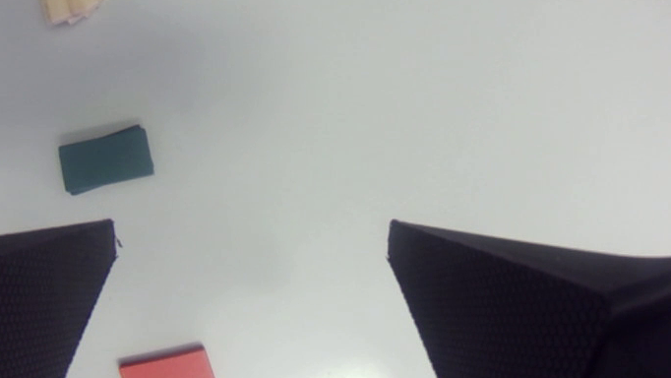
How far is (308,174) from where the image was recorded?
0.220 meters

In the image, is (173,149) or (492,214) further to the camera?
(492,214)

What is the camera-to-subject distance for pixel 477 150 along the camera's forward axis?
0.830ft

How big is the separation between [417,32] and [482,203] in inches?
4.12

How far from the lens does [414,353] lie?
0.230m

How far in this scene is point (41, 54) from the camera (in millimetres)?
182

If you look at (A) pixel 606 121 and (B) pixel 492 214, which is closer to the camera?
(B) pixel 492 214

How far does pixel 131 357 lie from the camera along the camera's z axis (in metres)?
0.186

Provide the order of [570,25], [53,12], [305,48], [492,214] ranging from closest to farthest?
[53,12] < [305,48] < [492,214] < [570,25]

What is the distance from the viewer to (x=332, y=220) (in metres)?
0.222

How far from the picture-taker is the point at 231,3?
0.706 ft

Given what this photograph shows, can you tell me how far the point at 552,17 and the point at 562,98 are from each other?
0.063m

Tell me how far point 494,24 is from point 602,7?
5.65 inches

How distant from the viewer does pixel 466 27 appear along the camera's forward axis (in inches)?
10.26

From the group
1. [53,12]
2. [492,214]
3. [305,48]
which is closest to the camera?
[53,12]

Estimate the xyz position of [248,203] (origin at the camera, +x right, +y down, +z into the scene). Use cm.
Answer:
(-4.1, 0.7, 21.0)

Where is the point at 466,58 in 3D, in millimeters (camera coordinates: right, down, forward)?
(82, -75, 258)

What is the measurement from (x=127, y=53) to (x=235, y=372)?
0.165 metres

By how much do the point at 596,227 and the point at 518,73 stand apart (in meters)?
0.124

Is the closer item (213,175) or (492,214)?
(213,175)

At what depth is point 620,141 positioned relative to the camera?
0.301 metres

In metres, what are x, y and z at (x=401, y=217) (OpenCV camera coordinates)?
(0.035, 0.015, 0.234)
